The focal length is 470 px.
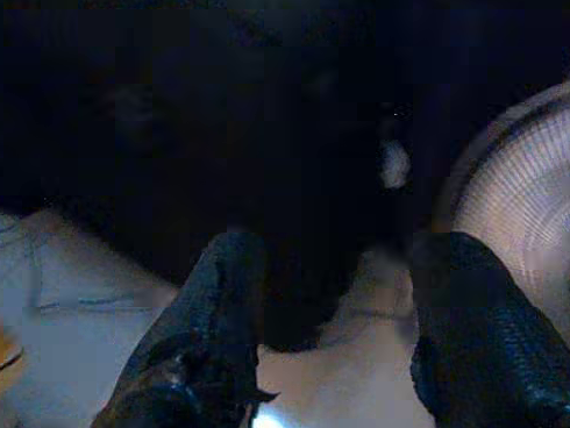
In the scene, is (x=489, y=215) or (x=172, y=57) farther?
(x=489, y=215)

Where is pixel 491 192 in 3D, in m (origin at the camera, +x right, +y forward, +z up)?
(0.265, 0.594, 0.028)

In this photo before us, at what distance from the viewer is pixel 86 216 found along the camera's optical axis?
86.1cm

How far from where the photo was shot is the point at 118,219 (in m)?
0.80

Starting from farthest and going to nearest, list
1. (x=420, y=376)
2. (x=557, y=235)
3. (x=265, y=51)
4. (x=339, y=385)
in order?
(x=339, y=385) → (x=557, y=235) → (x=265, y=51) → (x=420, y=376)

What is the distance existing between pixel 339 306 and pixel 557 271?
0.42 m

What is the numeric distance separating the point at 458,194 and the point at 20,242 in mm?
861

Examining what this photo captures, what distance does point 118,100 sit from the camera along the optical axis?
525mm

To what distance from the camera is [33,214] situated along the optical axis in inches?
40.48

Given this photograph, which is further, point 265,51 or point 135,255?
point 135,255

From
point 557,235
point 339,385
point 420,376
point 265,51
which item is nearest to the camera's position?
point 420,376

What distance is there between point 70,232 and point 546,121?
890mm

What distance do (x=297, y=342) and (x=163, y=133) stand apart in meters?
0.42

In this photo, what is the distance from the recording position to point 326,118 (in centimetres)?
46.9

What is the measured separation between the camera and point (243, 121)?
43.8 cm

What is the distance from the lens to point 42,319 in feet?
2.93

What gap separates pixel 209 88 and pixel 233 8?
2.93 inches

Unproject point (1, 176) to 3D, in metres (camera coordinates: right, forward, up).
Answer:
(-0.571, 0.970, 0.077)

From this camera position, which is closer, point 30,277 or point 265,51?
point 265,51

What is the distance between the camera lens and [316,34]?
1.396 ft

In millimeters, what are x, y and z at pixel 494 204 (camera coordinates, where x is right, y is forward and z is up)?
(268, 591, 13)

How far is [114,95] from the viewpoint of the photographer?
20.70 inches

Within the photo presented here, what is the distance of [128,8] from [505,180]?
1.540ft
